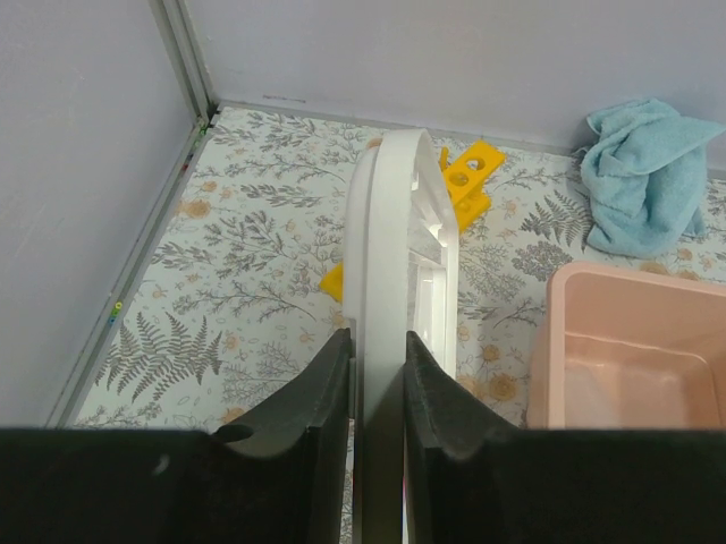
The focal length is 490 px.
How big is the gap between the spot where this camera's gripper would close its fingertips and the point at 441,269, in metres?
0.12

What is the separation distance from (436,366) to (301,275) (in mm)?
470

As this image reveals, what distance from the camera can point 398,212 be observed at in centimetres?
12.1

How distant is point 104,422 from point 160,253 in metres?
0.20

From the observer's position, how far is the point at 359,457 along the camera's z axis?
0.12 m

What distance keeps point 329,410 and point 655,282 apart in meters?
0.40

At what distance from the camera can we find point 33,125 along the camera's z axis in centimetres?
44.7

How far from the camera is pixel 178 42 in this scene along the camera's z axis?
0.64m

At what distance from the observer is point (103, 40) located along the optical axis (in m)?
0.52

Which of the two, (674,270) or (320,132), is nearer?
(674,270)

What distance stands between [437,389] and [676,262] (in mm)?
617

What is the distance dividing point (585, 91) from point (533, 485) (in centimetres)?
68.7

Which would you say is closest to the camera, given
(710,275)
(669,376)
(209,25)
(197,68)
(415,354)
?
(415,354)

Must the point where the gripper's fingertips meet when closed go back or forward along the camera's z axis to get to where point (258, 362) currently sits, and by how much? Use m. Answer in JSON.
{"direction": "forward", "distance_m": 0.368}

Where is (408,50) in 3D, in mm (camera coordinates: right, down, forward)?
(58, -279, 612)

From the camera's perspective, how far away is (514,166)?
66.3 centimetres

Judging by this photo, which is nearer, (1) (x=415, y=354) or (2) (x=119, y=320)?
(1) (x=415, y=354)

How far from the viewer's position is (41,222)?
471mm

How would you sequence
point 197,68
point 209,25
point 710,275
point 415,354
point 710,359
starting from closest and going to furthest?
point 415,354 → point 710,359 → point 710,275 → point 209,25 → point 197,68

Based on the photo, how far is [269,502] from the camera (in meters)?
0.05

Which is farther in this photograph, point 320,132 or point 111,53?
point 320,132

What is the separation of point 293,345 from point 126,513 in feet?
1.65

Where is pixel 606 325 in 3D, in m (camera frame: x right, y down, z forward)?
(0.239, 0.053, 0.466)

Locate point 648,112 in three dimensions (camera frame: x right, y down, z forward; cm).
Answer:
(35.9, -20.0, 59.4)

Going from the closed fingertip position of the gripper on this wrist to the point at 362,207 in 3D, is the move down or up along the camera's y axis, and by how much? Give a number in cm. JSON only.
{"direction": "up", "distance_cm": 3.7}

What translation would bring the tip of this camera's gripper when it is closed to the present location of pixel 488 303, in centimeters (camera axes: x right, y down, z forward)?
(14.0, 1.6, 40.5)

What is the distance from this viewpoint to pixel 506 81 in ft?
2.03
